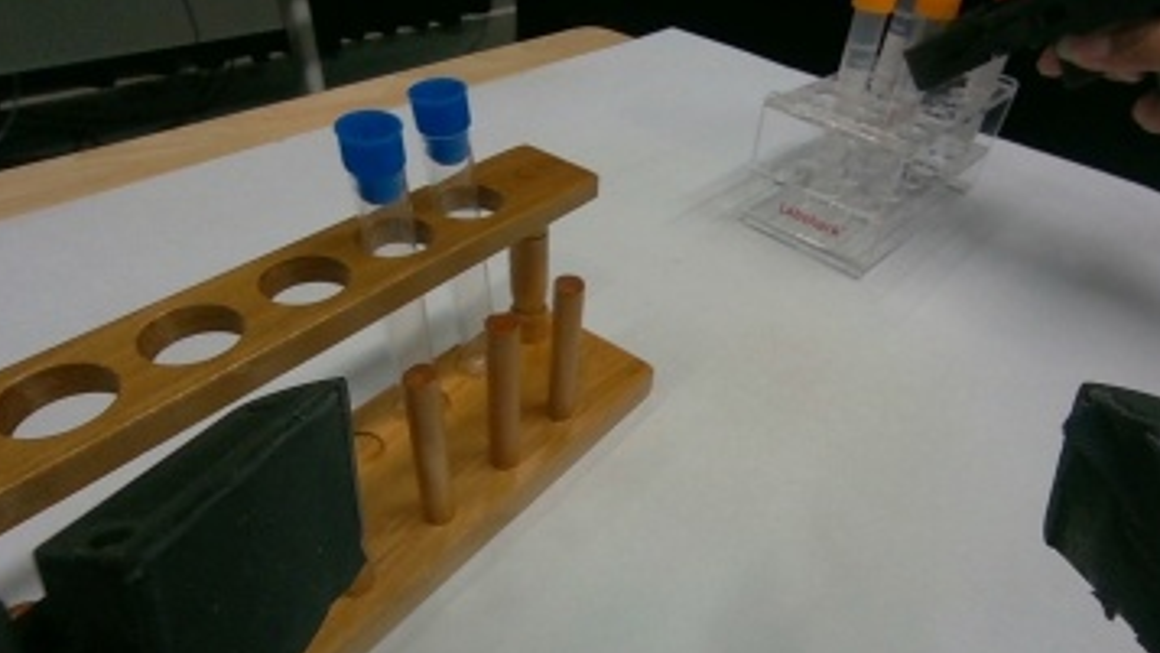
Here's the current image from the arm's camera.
- Compared to 40 millimeters, is the blue cap at (372,128) wider? (Y/N)
- N
- Check the length of the blue cap at (372,128). In mm, please.
- Maybe 22 millimeters.
- What's farther from the viewpoint: the blue cap at (372,128) or the wooden tube rack?
- Probably the blue cap.
